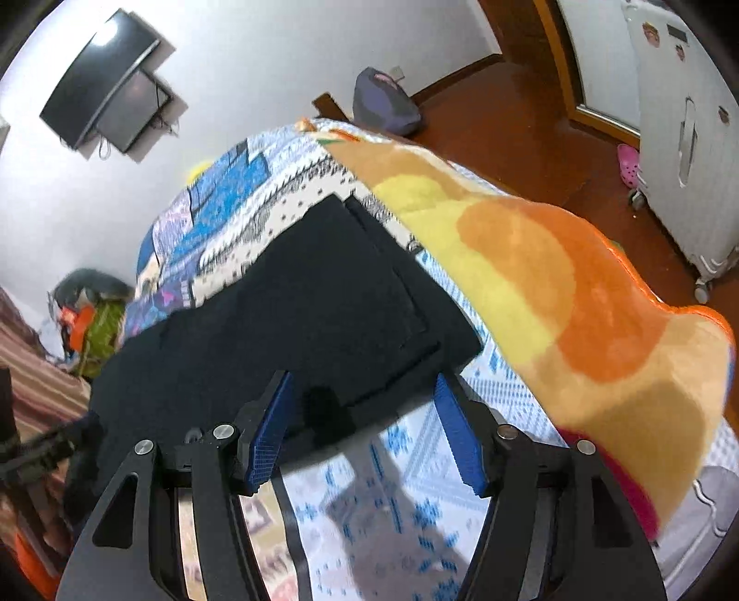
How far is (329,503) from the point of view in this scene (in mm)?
112

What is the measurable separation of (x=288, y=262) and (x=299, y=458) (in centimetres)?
13.5

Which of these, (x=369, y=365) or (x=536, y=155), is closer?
(x=369, y=365)

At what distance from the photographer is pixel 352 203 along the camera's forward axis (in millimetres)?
229

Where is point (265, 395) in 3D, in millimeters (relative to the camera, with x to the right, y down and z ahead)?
(-34, 31, 94)

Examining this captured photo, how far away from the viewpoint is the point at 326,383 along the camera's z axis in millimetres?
138

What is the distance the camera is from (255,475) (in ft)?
0.215

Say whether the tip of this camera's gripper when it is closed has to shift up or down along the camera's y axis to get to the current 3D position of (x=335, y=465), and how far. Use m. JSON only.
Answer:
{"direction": "down", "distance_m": 0.039}

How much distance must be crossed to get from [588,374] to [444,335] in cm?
7.1

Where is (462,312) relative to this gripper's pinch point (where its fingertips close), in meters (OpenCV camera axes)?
(0.047, -0.034, 0.000)

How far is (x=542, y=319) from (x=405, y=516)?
10.6 cm

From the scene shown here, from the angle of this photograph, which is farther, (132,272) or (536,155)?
(132,272)

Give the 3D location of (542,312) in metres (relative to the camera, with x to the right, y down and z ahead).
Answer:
(0.084, 0.002, 0.114)

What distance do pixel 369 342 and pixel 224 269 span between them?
0.242 meters

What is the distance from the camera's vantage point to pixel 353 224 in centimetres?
20.0

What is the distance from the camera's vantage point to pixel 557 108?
0.826 metres

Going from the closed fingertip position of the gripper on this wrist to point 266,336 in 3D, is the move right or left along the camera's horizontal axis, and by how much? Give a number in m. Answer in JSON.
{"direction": "left", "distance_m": 0.060}

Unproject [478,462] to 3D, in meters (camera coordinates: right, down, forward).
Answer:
(0.032, 0.042, 0.065)

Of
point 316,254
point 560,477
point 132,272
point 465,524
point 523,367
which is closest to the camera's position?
point 560,477

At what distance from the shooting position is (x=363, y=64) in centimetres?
117.4

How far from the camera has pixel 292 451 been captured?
129mm

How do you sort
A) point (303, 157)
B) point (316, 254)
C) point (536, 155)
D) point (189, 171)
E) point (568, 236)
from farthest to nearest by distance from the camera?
point (189, 171) > point (536, 155) > point (303, 157) > point (316, 254) > point (568, 236)

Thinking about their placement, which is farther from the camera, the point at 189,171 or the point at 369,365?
the point at 189,171

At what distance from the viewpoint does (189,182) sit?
1265 millimetres

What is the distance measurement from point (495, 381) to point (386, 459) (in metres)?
0.058

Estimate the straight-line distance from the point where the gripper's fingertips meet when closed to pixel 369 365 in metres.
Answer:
0.010

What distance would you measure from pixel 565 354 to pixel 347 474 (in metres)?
0.114
